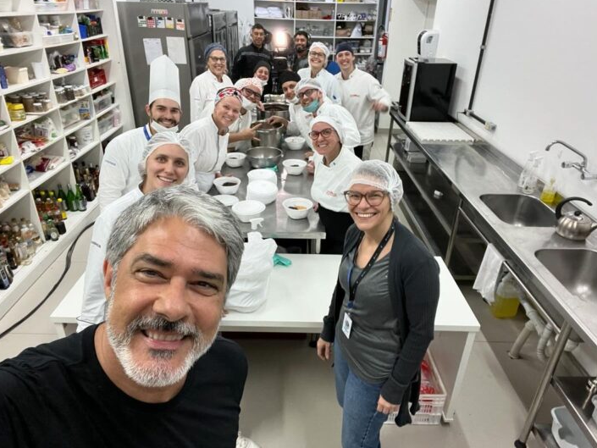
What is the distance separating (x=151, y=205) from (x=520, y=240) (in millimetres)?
2089

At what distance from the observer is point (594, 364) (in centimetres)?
224

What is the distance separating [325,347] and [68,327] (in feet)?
4.30

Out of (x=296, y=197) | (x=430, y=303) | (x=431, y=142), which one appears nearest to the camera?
(x=430, y=303)

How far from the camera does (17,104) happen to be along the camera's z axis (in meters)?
3.15

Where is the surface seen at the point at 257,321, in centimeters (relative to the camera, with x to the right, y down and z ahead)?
(-20, 47, 186)

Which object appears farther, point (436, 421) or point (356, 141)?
point (356, 141)

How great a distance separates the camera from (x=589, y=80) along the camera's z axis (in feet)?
7.69

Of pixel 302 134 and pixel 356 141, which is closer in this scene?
pixel 356 141

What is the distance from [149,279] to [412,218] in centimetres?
355

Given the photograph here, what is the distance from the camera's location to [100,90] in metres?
4.51

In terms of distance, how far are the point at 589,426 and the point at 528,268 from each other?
71cm

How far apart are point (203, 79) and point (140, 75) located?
4.55ft

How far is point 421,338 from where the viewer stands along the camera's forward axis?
1314 mm

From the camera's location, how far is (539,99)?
111 inches

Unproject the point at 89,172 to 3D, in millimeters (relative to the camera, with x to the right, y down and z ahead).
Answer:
(-2367, -585, 4323)

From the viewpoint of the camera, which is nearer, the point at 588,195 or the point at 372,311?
the point at 372,311

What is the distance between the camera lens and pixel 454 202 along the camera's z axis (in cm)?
364

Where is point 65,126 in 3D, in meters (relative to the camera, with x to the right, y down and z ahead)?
(-2.41, -1.01, 3.96)

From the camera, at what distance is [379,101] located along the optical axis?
411 cm

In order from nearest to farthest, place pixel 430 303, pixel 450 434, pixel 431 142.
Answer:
pixel 430 303 < pixel 450 434 < pixel 431 142

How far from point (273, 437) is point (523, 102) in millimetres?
3025

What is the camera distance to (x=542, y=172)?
9.16 ft
